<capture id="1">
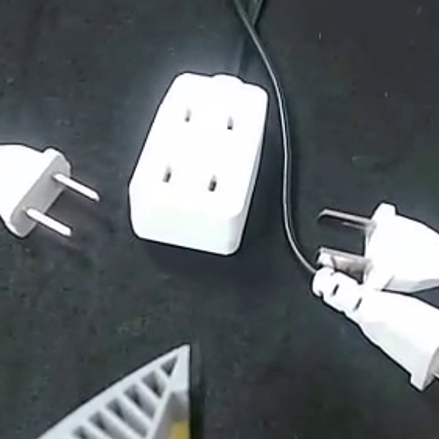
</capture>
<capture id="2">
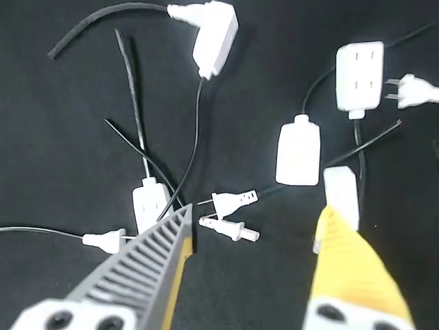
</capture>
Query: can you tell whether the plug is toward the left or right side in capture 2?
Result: Right.
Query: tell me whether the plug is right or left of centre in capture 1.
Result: Left.
